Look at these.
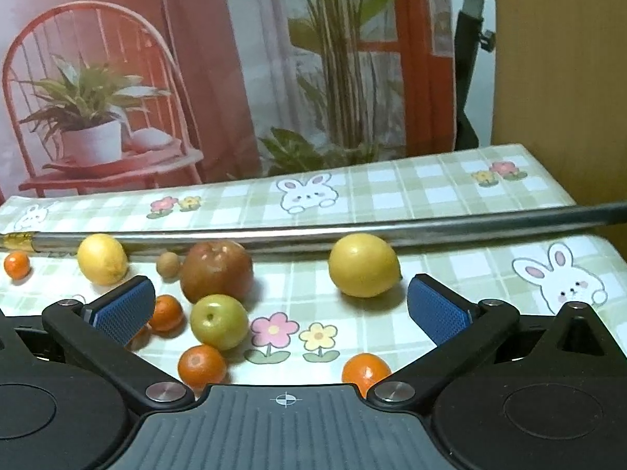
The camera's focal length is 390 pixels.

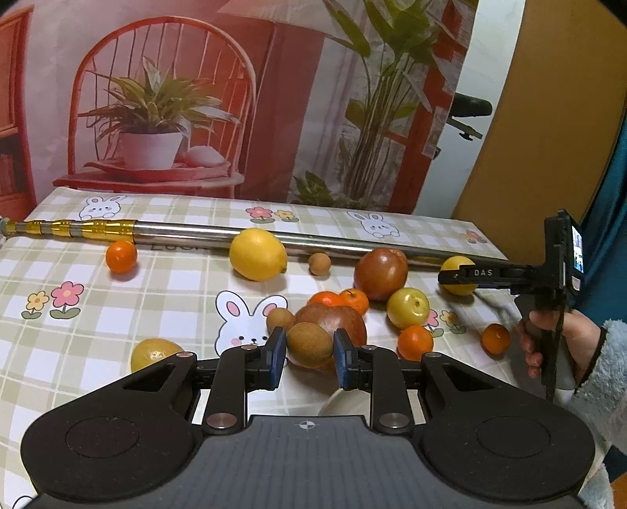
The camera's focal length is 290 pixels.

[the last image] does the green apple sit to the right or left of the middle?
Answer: Right.
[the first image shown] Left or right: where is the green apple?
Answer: Left.
